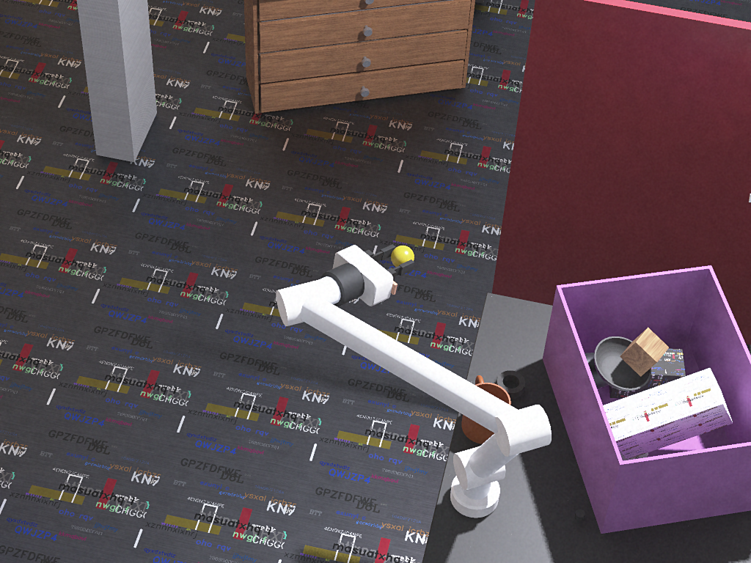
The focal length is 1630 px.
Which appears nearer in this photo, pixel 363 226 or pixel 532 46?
pixel 532 46

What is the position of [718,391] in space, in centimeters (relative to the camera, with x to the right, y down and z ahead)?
(58.8, 18.9, 280.2)

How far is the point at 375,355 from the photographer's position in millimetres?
2743

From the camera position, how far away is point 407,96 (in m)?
4.882

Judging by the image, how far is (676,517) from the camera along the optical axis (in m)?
2.927

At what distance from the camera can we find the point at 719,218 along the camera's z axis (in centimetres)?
341.2

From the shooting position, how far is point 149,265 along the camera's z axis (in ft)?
14.477

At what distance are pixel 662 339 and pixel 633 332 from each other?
2.92 inches

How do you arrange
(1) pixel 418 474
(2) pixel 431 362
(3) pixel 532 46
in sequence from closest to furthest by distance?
(2) pixel 431 362 < (3) pixel 532 46 < (1) pixel 418 474

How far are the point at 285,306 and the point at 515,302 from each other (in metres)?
0.611

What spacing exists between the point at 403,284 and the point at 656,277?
4.737ft

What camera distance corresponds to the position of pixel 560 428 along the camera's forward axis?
3061mm

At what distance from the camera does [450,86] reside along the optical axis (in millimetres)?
4884

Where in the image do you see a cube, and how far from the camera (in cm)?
(644, 352), 291.2 cm

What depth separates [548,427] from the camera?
2.579 m

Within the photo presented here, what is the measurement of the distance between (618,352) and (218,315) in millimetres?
1569

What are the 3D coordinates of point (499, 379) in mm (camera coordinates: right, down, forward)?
(235, 186, 3106)

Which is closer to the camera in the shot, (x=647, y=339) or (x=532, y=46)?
(x=647, y=339)
